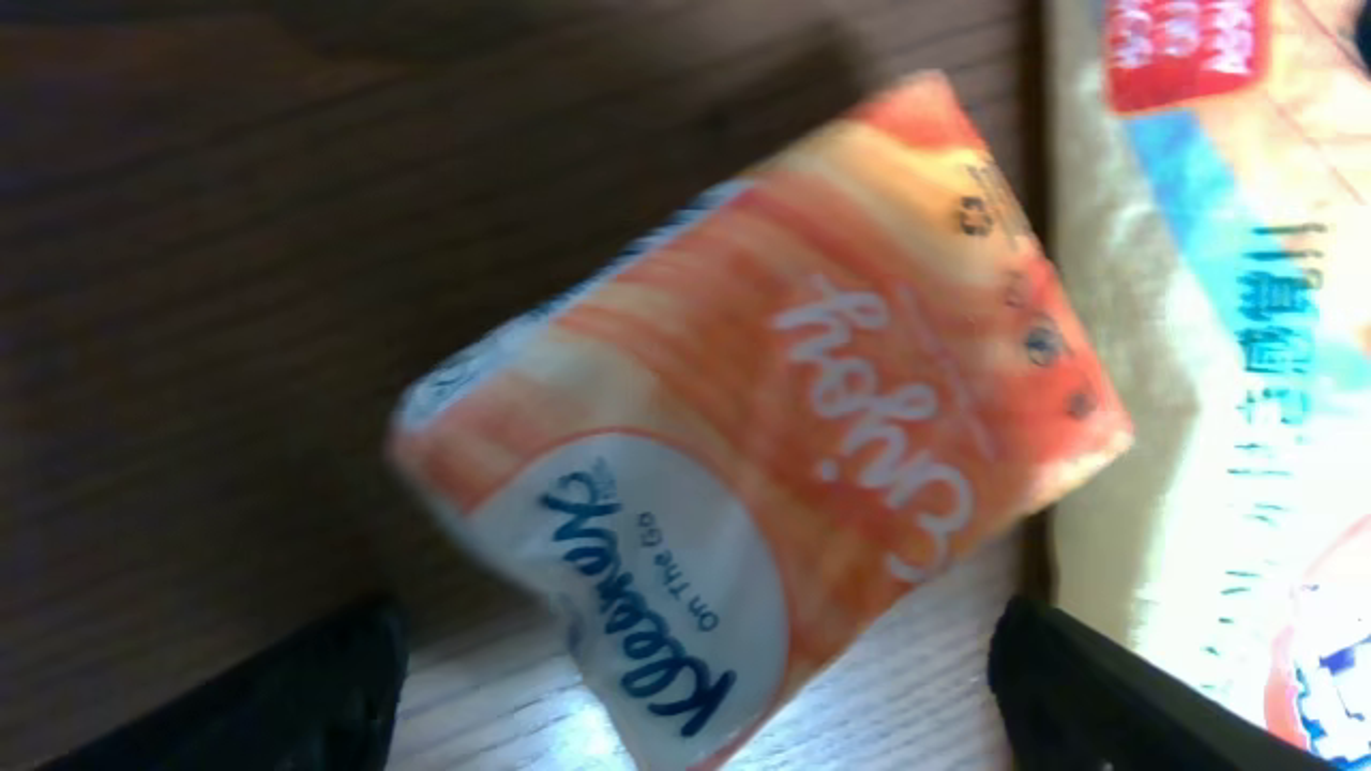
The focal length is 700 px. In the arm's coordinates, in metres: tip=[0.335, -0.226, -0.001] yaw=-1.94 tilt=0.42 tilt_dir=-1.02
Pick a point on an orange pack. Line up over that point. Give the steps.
Orange pack: pixel (731, 442)
Spot straight below the gripper: (683, 632)
Error right in the image: about -0.001 m
Error up in the image: about 0.030 m
Image right, in the arm's axes = (cos(yaw), sin(yaw)) = (cos(-1.94), sin(-1.94)) = (-0.361, -0.933)
Image up, in the arm's axes = (-sin(yaw), cos(yaw)) = (0.933, -0.361)
Move = error right * image right + error up * image up = -0.001 * (-0.361, -0.933) + 0.030 * (0.933, -0.361) = (0.028, -0.010) m
Goal = tip + move = (0.335, -0.226) + (0.028, -0.010) = (0.363, -0.236) m
Distance to move = sqrt(0.028^2 + (-0.010)^2) = 0.030 m
Lined up to begin with (within 0.02 m)? 0.030 >= 0.02, so no
